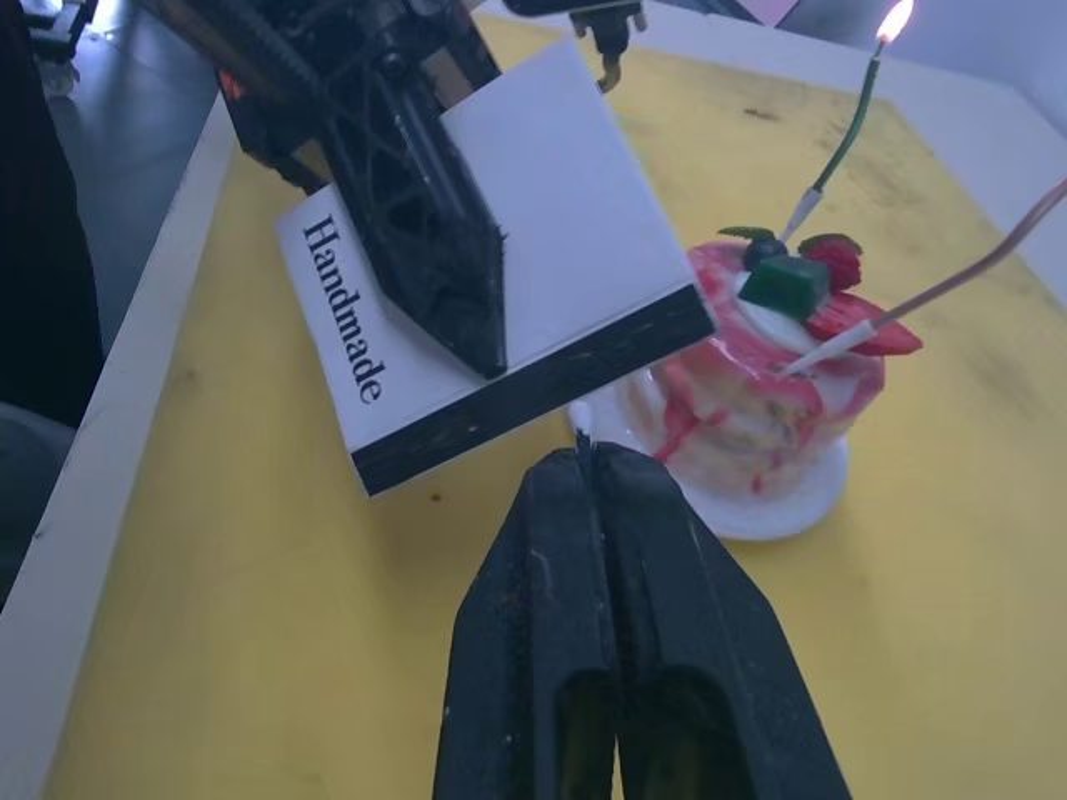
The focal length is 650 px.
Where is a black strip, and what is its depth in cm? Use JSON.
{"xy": [672, 324], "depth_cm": 11.6}
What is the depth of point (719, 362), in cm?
20.1
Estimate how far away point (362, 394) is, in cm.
13.4
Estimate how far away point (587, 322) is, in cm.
11.9
